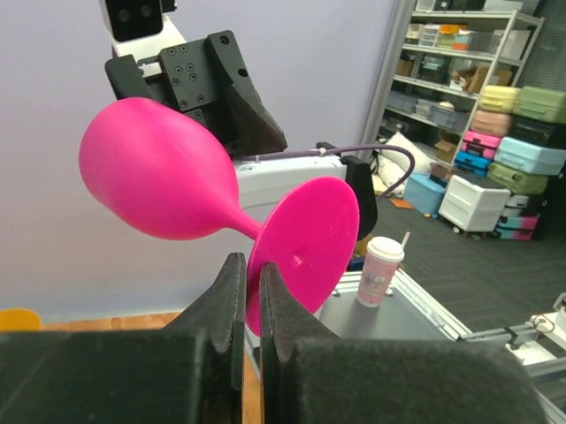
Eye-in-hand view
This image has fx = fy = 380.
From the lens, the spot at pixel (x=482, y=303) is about 8.8 ft away.
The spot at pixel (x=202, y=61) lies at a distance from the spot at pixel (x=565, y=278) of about 12.6 ft.
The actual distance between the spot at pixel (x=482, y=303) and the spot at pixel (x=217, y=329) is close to 9.8 ft.
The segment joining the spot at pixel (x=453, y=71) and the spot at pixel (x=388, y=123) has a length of 3.5 ft.
